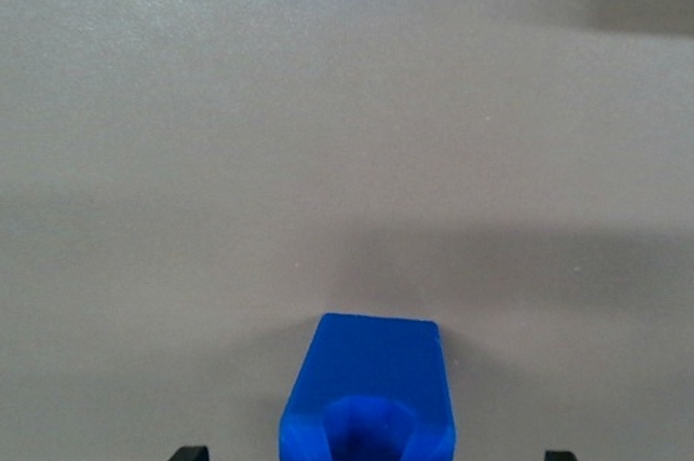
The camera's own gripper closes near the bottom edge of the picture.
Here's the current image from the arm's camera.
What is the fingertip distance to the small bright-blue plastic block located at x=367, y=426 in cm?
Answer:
0.8 centimeters.
